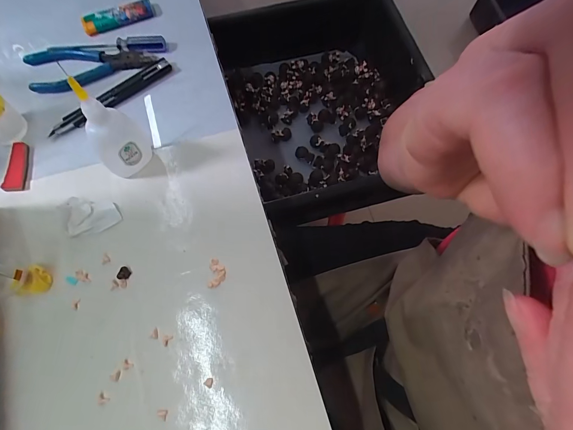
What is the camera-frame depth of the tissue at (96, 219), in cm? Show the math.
Opposite edges: (67, 217), (122, 218)
Physical size parallel to the image plane ~ 5.0 cm
Apparent size = sqrt((122 - 67)**2 + (218 - 217)**2) = 55 px
Focal length ~ 330 px
Distance = focal length * physical size / apparent size = 330 * 5.0 / 55 = 30.0 cm
